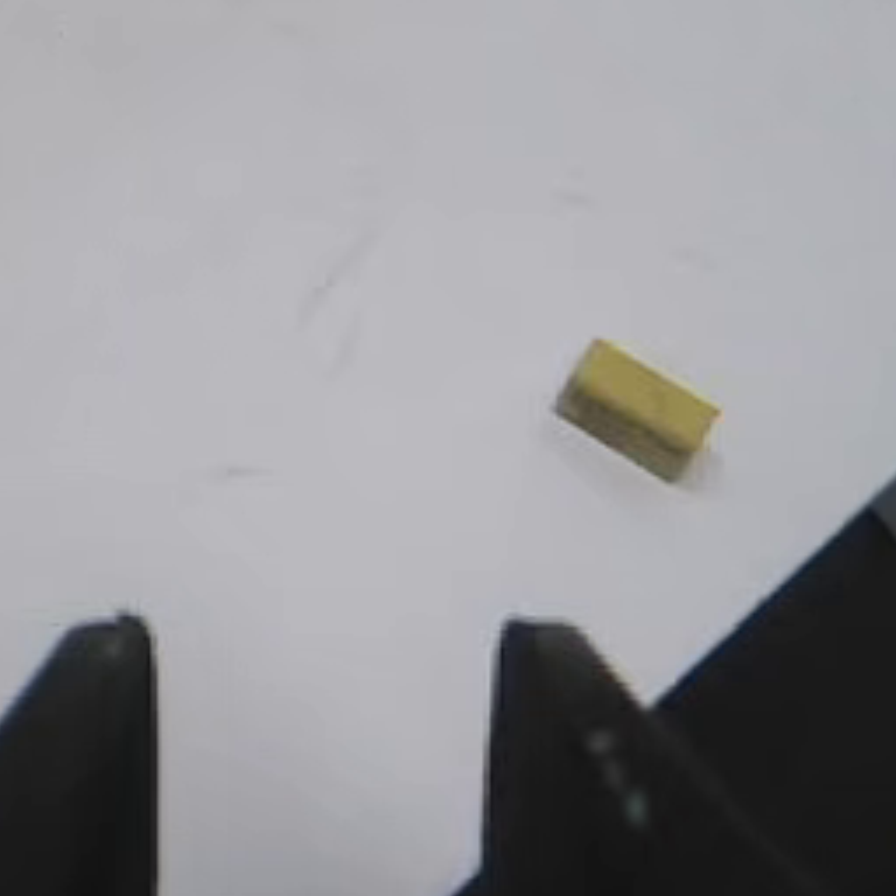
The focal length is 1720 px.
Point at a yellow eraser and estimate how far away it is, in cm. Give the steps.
Position in the image: (614, 397)
Edges: (575, 374), (698, 448)
Size in the image = sqrt((698 - 575)^2 + (448 - 374)^2) = 144 px
True size: about 2.9 cm
Depth = focal length * true size / size in the image = 1720 * 2.9 / 144 = 34.6 cm
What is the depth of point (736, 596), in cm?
36.3
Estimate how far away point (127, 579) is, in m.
0.356
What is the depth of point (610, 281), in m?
0.396
